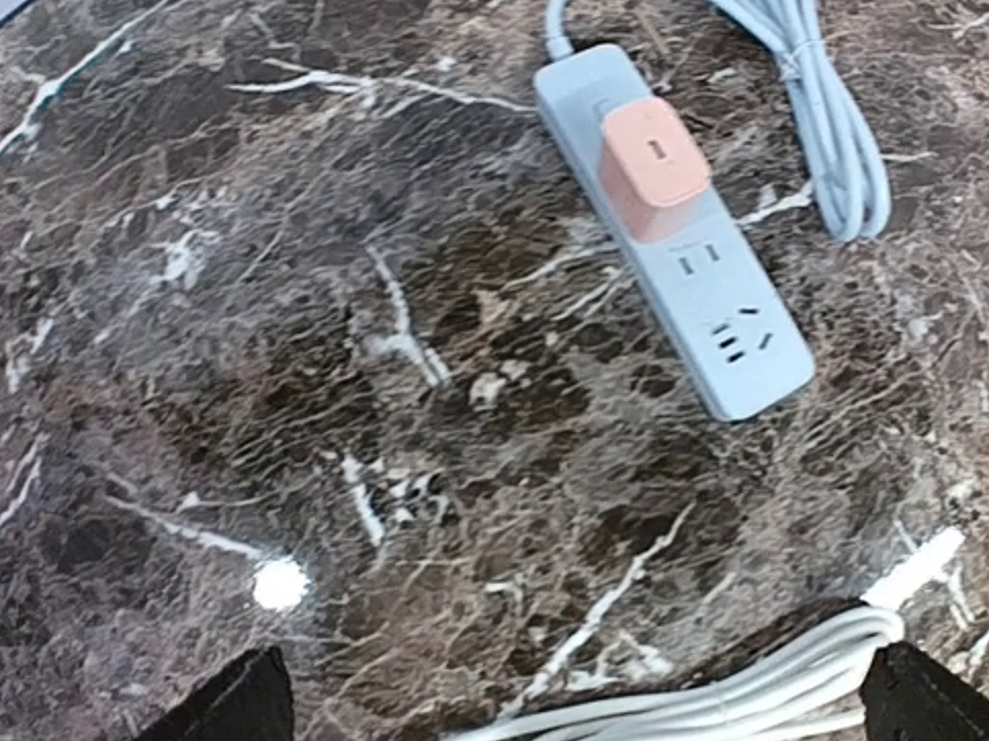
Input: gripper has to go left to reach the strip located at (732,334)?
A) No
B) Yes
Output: A
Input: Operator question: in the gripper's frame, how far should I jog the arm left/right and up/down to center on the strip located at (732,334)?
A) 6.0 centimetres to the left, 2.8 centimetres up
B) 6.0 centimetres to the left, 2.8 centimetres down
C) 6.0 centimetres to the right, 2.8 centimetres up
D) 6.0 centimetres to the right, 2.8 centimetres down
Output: D
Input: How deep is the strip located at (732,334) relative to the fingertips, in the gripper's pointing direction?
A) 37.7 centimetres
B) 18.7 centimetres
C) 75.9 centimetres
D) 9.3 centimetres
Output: B
